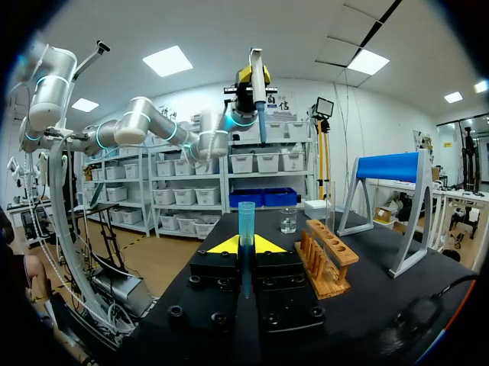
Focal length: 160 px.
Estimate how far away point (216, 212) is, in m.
2.343
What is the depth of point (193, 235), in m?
2.091
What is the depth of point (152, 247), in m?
1.803
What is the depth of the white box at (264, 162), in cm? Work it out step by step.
True span ≈ 24.0 cm
Edges: (257, 162), (277, 162)
Span in the image = 277 - 257 = 20 px
Distance = focal length · true span / span in the image = 160 · 24.0 / 20 = 192.0 cm
